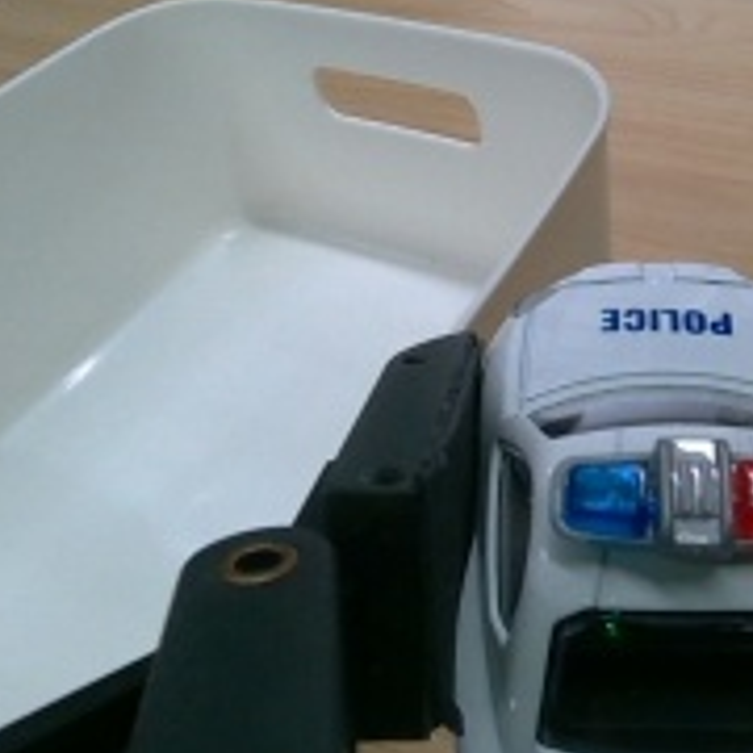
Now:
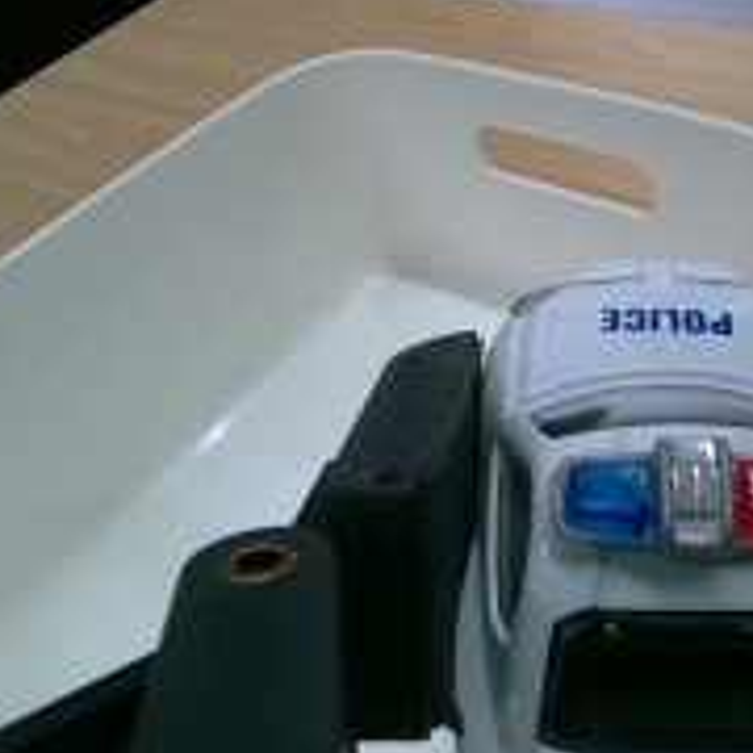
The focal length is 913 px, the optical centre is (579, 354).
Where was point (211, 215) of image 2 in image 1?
[45, 165]
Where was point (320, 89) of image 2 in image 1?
[153, 38]
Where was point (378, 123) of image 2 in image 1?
[218, 71]
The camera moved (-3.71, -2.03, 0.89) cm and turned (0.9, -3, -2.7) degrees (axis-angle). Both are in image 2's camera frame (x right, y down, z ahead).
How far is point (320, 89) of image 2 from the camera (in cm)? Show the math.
In image 1: (153, 38)
Lens distortion: small
With the camera's turn undone = (153, 38) rotated by (-0.9, 3, 2.7) degrees = (226, 43)
Parallax in x = 226 - 320 = -94 px
Pixels from centre = 226 - 579 = -353 px
Depth = (focal length * move right - pixels from centre * move ahead) / parallax = (913 * (-3.71) - (-353) * 0.89) / (-94) = (-3387.23 - (-314.17)) / (-94) = -3073.06 / (-94) = 32.7 cm
